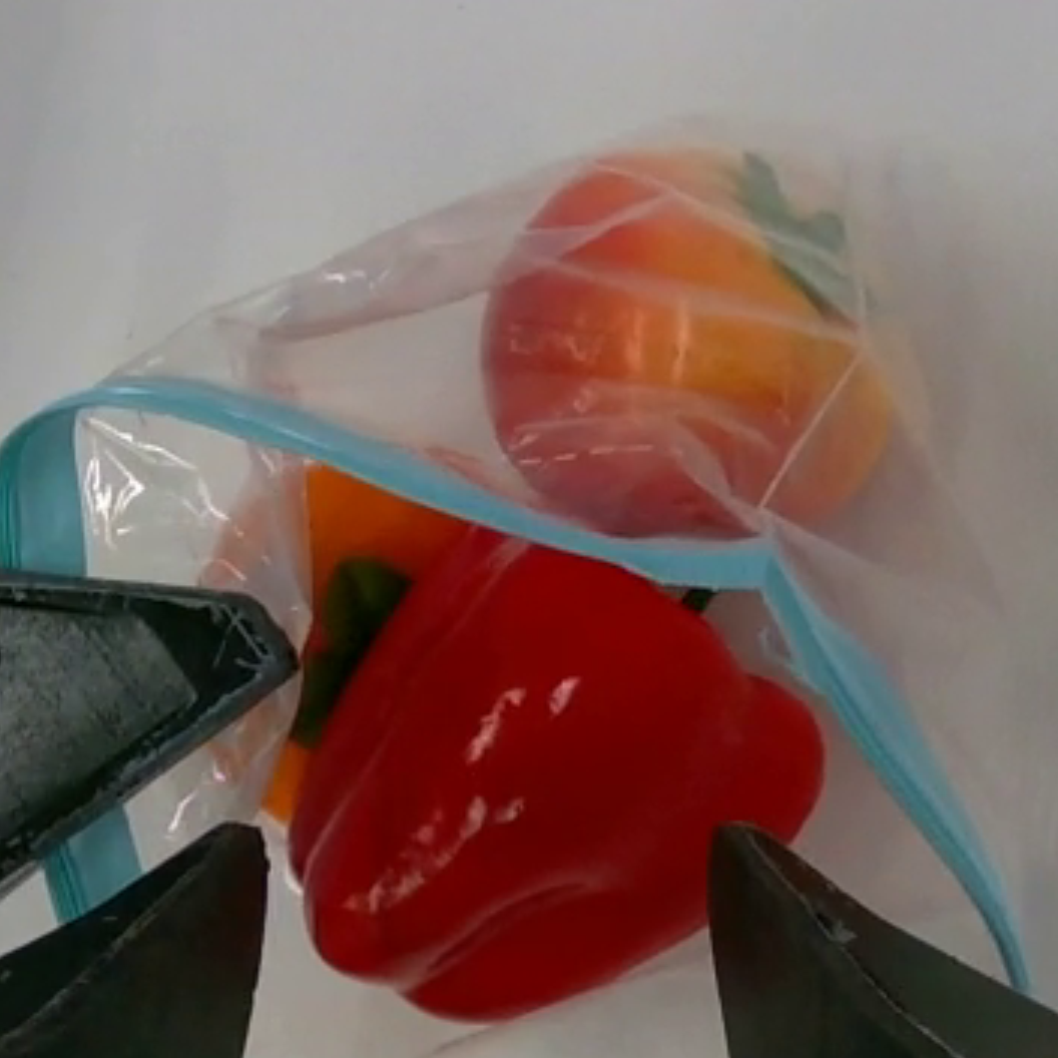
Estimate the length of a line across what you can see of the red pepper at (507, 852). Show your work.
Physical span ≈ 7.8 cm
Edge pixels: (410, 999), (675, 601)
Span in pixels = sqrt((675 - 410)^2 + (999 - 601)^2) = 478 px
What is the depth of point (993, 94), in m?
0.240
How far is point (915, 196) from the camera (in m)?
0.246
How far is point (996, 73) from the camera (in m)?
0.240
